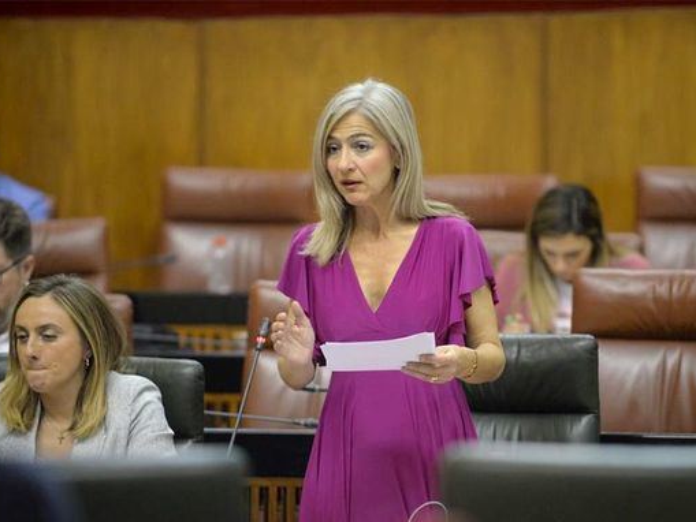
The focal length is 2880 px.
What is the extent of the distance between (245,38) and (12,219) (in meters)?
5.43

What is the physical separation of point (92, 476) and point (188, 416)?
99.9 inches

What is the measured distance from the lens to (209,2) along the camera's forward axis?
12845 mm

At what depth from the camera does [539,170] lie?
12670mm

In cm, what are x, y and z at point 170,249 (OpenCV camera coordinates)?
(-70, -5, 1138)

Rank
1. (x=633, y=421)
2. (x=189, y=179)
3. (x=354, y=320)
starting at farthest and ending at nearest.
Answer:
(x=189, y=179) > (x=633, y=421) > (x=354, y=320)

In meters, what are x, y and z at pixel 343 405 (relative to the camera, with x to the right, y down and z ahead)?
(-0.01, 0.25, 4.96)

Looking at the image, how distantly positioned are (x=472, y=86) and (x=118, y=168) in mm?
1657

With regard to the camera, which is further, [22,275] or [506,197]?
[506,197]

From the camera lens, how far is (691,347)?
7212mm

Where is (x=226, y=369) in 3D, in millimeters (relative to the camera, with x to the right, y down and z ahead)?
(-318, 284, 7548)

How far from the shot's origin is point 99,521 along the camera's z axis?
315cm

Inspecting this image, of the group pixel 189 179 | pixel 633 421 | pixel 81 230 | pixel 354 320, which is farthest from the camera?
pixel 189 179

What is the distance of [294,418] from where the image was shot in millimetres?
7182

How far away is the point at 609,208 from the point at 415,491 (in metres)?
7.87

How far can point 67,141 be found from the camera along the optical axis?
42.6ft

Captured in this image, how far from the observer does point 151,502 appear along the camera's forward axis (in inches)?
124

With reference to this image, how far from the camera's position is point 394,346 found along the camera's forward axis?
4511 mm

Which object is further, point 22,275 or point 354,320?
point 22,275

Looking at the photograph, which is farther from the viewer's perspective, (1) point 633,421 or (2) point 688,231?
(2) point 688,231

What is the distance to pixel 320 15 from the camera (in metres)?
12.8

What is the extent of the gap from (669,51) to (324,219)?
7.50 metres

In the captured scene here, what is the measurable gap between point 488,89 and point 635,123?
0.66 meters
